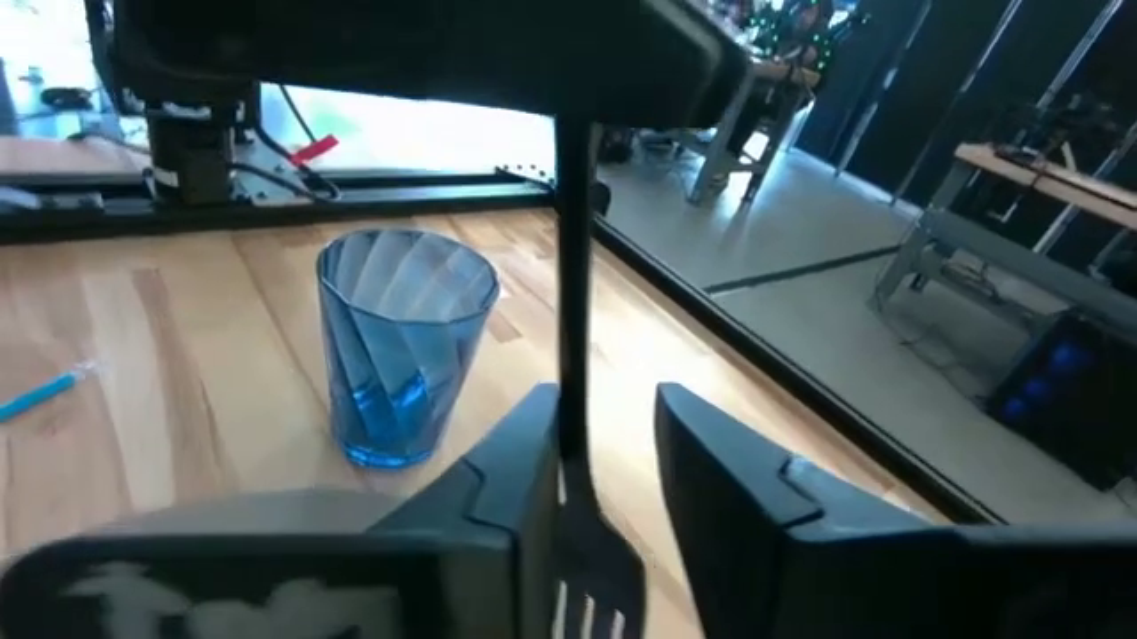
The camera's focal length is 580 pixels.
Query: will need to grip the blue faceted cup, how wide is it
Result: 7.5 cm wide.
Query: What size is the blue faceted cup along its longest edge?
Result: 12.9 cm, roughly.
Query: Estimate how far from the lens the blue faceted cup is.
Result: Maybe 32.3 cm.
